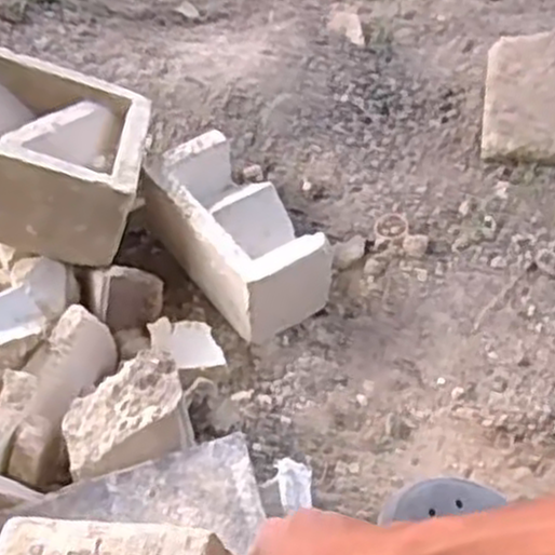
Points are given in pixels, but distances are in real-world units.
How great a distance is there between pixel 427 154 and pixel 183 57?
35.1cm

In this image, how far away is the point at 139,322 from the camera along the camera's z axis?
856 mm

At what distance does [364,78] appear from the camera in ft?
3.72

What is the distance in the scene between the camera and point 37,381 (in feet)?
2.44

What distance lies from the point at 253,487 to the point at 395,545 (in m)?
0.24

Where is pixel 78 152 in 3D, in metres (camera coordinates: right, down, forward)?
(-0.191, -0.119, 0.850)

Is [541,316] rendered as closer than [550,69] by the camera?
Yes

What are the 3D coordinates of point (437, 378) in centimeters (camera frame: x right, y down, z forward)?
(15.6, 9.8, 82.3)

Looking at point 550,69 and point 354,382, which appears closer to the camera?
point 354,382

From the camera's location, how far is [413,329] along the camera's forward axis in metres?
0.86

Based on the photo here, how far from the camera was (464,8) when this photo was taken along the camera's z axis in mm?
1235

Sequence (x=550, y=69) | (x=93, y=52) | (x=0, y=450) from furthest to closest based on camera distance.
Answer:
1. (x=93, y=52)
2. (x=550, y=69)
3. (x=0, y=450)

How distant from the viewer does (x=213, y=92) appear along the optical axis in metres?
1.07

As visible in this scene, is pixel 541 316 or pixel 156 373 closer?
pixel 156 373

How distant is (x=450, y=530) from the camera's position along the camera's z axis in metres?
0.43

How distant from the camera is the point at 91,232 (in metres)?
0.83

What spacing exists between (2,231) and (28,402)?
0.18 metres

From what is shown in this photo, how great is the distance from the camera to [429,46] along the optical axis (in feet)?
3.85

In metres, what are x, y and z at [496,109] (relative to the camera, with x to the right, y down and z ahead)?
(0.250, -0.191, 0.990)

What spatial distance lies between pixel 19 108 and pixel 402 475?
533 millimetres

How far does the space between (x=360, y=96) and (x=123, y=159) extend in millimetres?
374

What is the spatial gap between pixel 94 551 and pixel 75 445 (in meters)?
0.21

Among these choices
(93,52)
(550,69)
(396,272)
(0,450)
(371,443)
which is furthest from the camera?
(93,52)
